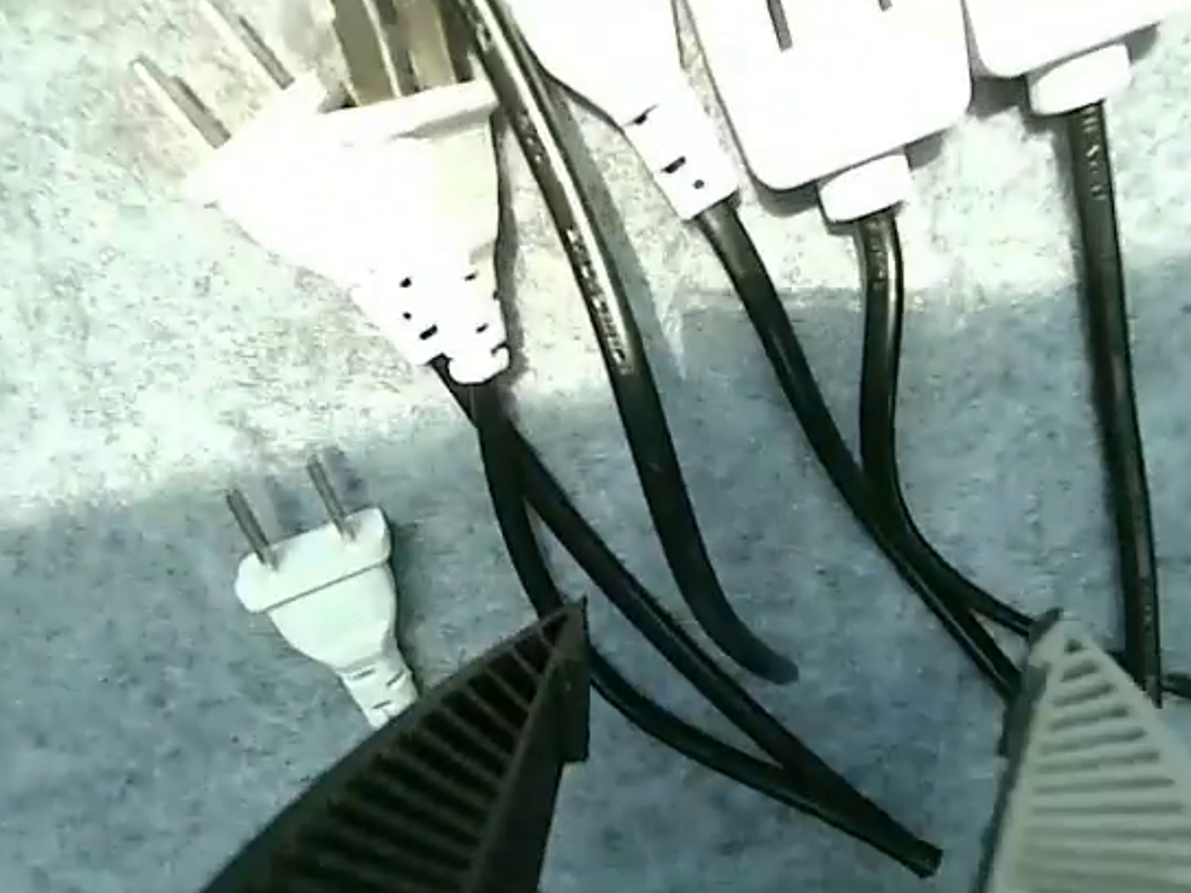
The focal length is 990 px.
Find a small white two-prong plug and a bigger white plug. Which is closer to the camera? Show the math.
Small white two-prong plug: at (323, 584), depth ≈ 15.2 cm
Bigger white plug: at (841, 69), depth ≈ 11.8 cm
Depths: 11.8 < 15.2
Answer: bigger white plug
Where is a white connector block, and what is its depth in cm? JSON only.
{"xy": [1053, 27], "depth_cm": 11.6}
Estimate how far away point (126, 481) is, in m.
0.161
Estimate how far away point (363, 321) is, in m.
0.149
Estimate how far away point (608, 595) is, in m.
0.165
